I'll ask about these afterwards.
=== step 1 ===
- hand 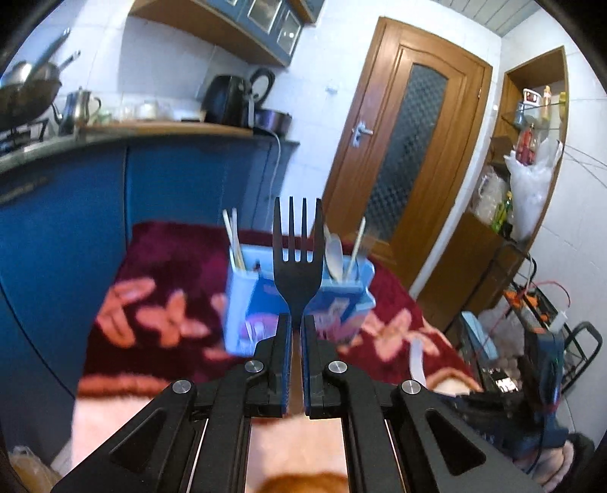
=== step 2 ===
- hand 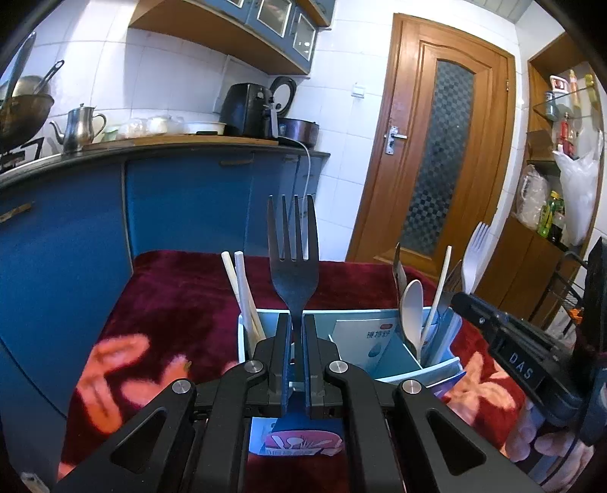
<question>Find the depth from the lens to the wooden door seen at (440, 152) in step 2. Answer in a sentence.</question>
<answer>It's about 42.5 inches away.</answer>
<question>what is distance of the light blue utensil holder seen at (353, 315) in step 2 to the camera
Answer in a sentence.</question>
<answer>I'd say 6.6 inches.</answer>
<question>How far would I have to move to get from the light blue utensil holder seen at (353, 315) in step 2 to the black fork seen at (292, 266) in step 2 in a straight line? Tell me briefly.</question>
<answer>Roughly 2.6 inches in a straight line.</answer>
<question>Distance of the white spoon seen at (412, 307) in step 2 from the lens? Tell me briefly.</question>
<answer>Estimated at 6.5 inches.</answer>
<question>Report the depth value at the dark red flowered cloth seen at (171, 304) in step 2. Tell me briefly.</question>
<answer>Close to 10.8 inches.</answer>
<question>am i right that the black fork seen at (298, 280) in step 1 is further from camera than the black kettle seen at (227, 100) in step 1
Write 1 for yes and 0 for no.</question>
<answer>0</answer>
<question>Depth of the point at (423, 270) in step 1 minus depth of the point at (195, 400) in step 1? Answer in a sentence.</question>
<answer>It's 58.4 inches farther away.</answer>
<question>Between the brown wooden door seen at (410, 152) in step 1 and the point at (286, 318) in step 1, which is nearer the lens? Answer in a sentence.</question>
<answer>The point at (286, 318) in step 1 is in front.</answer>
